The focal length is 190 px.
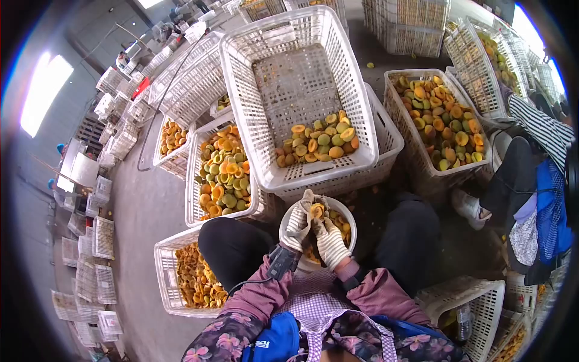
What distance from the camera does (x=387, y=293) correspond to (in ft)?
0.969

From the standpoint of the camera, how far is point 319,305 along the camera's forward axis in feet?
1.109

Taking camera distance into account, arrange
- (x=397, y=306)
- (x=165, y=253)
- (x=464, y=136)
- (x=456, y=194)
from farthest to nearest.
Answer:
(x=165, y=253) → (x=456, y=194) → (x=464, y=136) → (x=397, y=306)

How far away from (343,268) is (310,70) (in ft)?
2.332

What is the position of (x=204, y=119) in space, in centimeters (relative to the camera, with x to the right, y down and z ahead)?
(-58.1, -41.0, 99.6)

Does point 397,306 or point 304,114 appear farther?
point 304,114

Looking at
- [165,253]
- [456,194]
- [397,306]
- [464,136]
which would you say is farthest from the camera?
[165,253]

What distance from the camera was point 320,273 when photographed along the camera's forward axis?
0.460m

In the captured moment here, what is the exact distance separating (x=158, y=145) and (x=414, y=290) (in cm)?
147.4

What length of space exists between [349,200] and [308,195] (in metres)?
0.431

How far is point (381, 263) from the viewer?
1.176 feet

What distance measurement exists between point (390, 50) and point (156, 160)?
5.948ft

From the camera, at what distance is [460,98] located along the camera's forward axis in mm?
496

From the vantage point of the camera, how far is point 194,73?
2.179 feet

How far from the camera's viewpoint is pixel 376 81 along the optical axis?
101.7 cm

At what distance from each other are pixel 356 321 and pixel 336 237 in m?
0.185

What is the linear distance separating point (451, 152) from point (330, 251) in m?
0.538

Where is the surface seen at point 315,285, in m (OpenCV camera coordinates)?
(0.044, 0.239, 0.394)

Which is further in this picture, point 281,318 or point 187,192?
point 187,192

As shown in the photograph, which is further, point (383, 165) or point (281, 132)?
point (281, 132)

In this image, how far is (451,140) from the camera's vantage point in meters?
0.502

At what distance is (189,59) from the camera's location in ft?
2.591

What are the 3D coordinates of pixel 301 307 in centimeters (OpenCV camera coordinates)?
(0.9, 26.7, 34.2)
